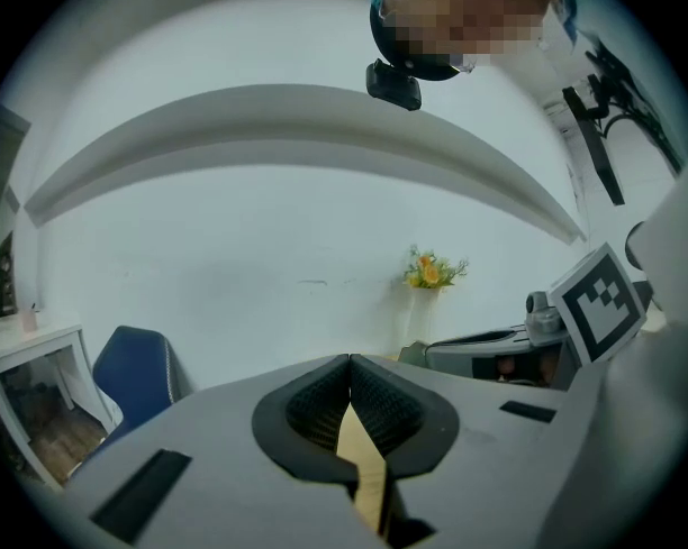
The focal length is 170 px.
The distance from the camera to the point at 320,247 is 54.6 centimeters.
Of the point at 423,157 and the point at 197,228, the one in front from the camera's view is the point at 197,228.
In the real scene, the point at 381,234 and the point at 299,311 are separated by 38.8 centimeters, point to point.
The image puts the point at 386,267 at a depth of 59.0 centimeters.
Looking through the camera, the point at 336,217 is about 55.6 centimeters away.
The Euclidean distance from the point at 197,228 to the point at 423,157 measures 95.2 centimeters.
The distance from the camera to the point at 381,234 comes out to 58.9 centimeters.
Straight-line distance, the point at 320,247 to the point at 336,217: 11.8 centimeters.
